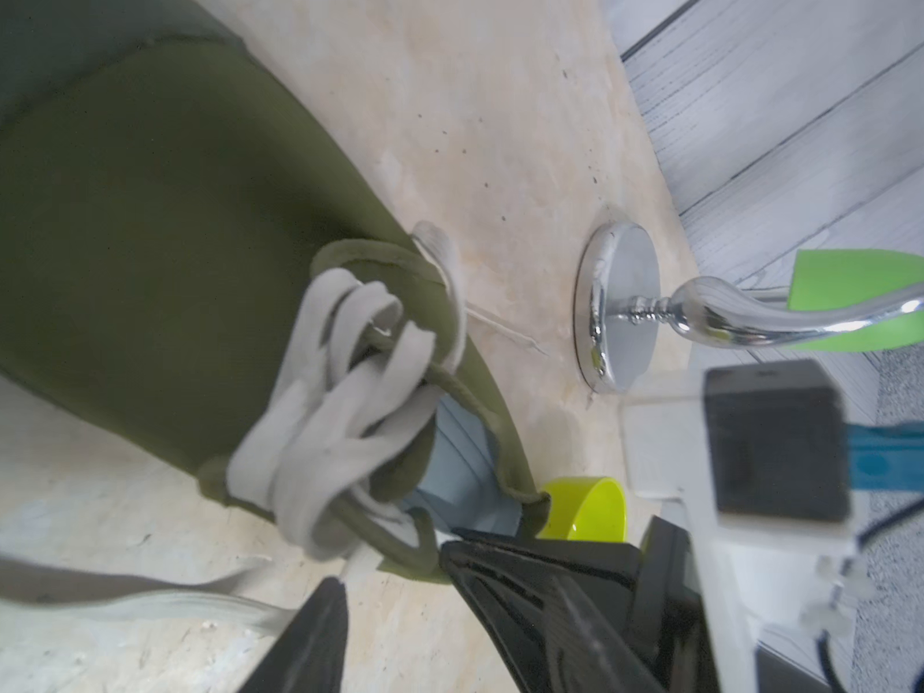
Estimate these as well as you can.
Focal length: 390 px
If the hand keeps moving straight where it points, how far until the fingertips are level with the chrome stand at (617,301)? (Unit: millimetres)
259 mm

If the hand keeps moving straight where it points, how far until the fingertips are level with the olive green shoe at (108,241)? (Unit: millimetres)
43 mm

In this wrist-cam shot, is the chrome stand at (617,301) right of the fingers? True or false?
true

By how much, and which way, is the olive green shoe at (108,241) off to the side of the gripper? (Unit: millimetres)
86 mm to the left

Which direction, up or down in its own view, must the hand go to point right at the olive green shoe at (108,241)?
up

